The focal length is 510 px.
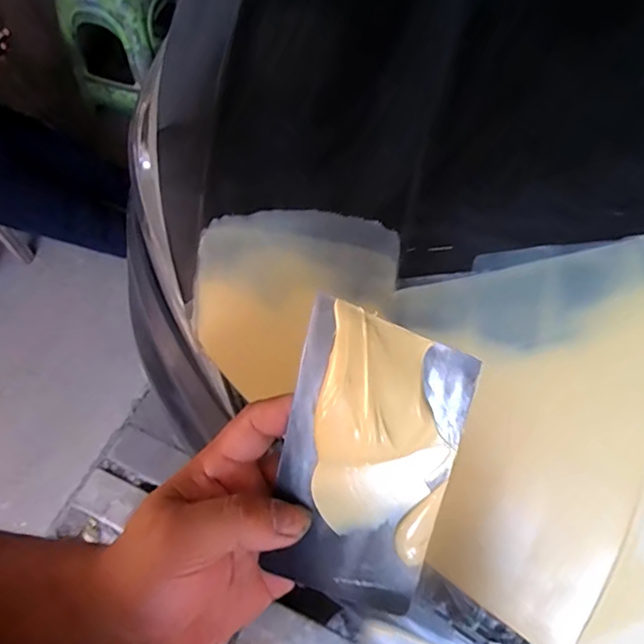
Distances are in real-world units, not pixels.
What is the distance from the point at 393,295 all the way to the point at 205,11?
0.388 metres

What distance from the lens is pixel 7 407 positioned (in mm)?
1339

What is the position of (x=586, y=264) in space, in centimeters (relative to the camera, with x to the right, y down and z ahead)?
(19.2, -4.2, 36.9)

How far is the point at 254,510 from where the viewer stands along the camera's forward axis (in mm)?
217

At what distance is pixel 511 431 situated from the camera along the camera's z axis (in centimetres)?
34.9

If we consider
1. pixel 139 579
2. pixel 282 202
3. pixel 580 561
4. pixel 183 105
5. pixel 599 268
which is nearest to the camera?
pixel 139 579

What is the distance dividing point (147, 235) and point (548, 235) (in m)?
0.477

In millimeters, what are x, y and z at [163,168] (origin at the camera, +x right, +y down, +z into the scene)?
(-152, -148, 489)

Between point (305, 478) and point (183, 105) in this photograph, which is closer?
point (305, 478)

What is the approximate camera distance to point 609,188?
1.274ft

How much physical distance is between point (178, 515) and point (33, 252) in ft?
4.891

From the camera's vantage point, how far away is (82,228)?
134.3 centimetres

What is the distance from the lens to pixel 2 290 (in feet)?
4.747

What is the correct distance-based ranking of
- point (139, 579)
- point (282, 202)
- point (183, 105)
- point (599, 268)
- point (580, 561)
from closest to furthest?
point (139, 579), point (580, 561), point (599, 268), point (282, 202), point (183, 105)

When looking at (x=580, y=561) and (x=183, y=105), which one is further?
(x=183, y=105)

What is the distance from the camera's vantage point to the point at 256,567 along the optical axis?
24.5 centimetres

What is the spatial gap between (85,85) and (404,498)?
1.806 meters

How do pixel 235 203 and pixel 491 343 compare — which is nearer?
pixel 491 343

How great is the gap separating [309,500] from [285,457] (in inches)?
0.89

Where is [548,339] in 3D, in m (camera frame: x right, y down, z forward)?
(0.158, 0.012, 0.354)

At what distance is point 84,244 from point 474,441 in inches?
51.97

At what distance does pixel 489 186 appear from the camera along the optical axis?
0.391 meters

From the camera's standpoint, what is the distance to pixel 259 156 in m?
0.421
